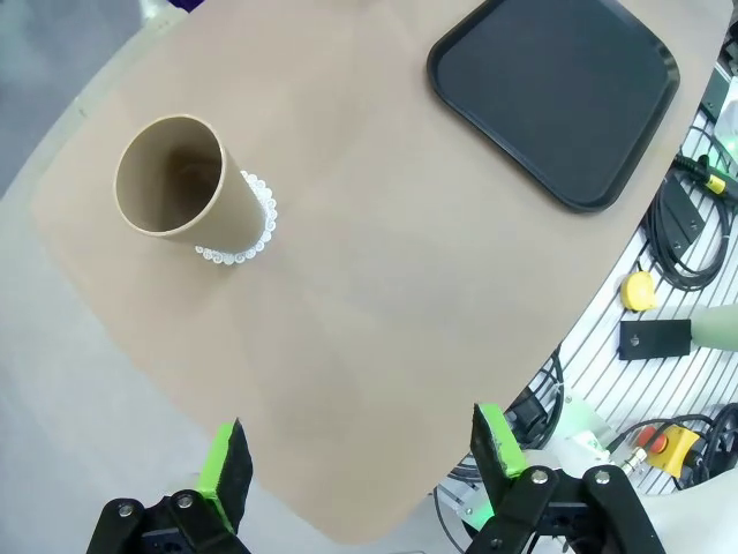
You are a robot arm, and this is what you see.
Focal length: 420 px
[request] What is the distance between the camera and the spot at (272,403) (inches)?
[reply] About 15.6 inches from the camera.
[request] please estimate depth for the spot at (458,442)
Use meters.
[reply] Its depth is about 0.394 meters.
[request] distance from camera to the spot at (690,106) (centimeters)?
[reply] I'd say 42.5 centimeters.
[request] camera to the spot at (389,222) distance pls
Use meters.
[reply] 0.409 meters from the camera.
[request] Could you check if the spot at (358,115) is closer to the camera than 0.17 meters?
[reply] No
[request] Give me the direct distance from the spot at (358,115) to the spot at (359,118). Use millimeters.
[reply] Looks like 3 millimeters.
